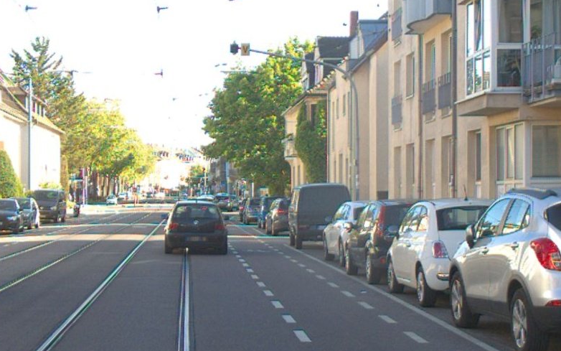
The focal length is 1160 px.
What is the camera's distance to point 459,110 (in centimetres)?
2721

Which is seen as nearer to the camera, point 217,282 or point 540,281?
point 540,281

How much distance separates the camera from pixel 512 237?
12.6m

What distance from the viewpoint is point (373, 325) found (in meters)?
14.2

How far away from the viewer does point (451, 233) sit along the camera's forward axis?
16.9 metres

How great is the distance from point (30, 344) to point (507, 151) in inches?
660

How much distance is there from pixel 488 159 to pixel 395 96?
484 inches

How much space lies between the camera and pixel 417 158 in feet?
117

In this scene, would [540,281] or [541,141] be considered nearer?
[540,281]

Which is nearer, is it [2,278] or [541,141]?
[2,278]

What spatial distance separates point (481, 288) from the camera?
13633 millimetres

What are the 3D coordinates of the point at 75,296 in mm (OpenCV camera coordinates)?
(-3100, 1748, 17347)

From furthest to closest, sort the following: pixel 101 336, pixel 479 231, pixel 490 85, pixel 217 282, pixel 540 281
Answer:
pixel 490 85 → pixel 217 282 → pixel 479 231 → pixel 101 336 → pixel 540 281

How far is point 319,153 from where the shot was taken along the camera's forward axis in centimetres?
6472

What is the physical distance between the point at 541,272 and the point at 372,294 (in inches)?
283

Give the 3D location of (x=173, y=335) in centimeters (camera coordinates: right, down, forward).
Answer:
(-119, 168, 1275)

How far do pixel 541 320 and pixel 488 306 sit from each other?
201cm

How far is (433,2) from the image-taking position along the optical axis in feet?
101

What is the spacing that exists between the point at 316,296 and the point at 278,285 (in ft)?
7.79

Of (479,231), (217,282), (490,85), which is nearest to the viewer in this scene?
(479,231)

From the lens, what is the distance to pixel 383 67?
47142 millimetres

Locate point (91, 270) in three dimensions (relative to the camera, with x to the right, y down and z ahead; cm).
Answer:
(-383, 184, 2327)

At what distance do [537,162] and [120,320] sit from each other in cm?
1347
